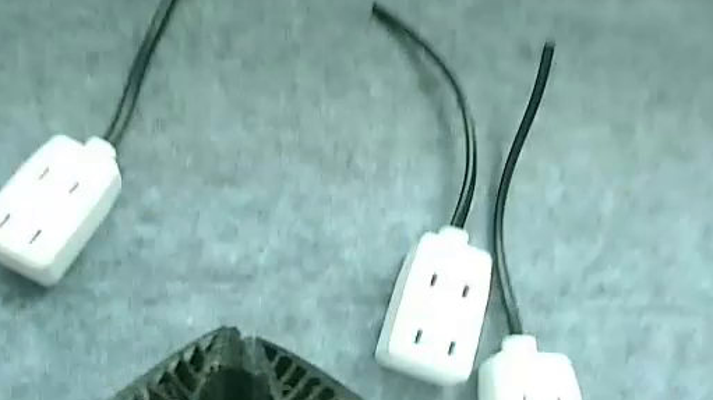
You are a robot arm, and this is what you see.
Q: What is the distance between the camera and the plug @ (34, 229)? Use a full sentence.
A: From where the picture was taken, the plug @ (34, 229) is about 21.0 centimeters away.
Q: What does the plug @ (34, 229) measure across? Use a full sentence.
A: The plug @ (34, 229) is approximately 3.3 centimeters in width.
